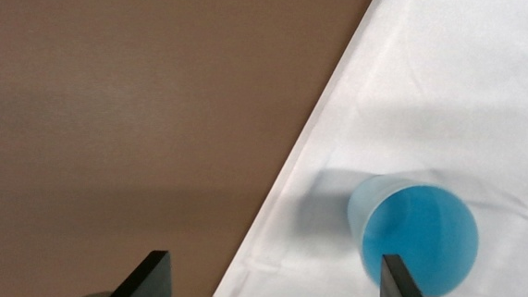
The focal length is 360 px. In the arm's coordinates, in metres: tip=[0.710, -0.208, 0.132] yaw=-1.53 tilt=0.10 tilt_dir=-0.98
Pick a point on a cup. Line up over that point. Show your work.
Cup: at (420, 238)
Where the gripper would land: (272, 205)
Error right in the picture ≈ 0.115 m
Error up in the picture ≈ -0.025 m
Picture right, in the arm's axes = (cos(yaw), sin(yaw)) = (cos(-1.53), sin(-1.53)) = (0.041, -0.999)
Picture up, in the arm's axes = (-sin(yaw), cos(yaw)) = (0.999, 0.041)
Move = error right × picture right + error up × picture up = 0.115 × (0.041, -0.999) + (-0.025) × (0.999, 0.041) = (-0.020, -0.116) m
Goal = tip + move = (0.710, -0.208) + (-0.020, -0.116) = (0.690, -0.324) m
Distance to move = √((-0.020)² + (-0.116)²) = 0.118 m
Lined up before the move (within 0.02 m)? 0.118 ≥ 0.02, so no
